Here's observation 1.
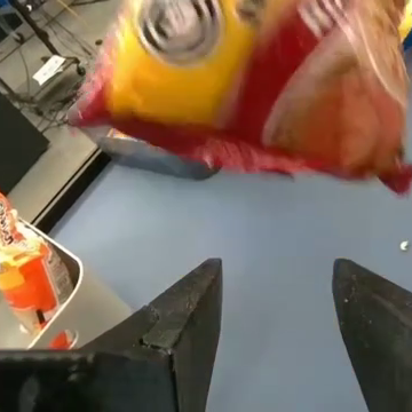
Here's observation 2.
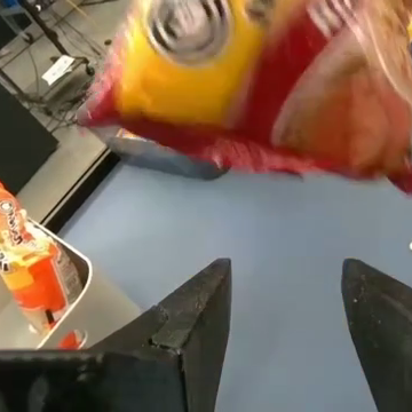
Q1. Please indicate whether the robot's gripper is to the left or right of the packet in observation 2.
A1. Right.

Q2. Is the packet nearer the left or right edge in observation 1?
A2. Left.

